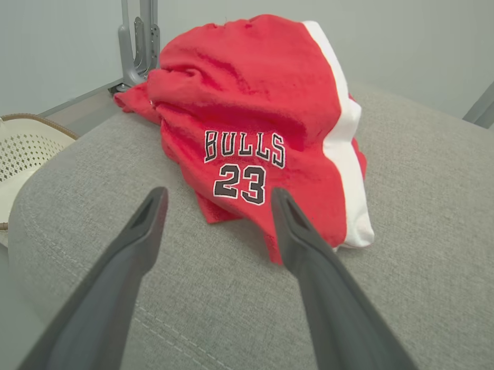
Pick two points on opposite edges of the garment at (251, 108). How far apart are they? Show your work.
Physical size ≈ 22.6 cm
Opposite edges: (191, 30), (358, 246)
Size in the image = √((358 - 191)² + (246 - 30)²) = 273 px
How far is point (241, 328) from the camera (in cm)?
15.8
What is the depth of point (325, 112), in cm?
18.2
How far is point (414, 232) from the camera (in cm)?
20.2
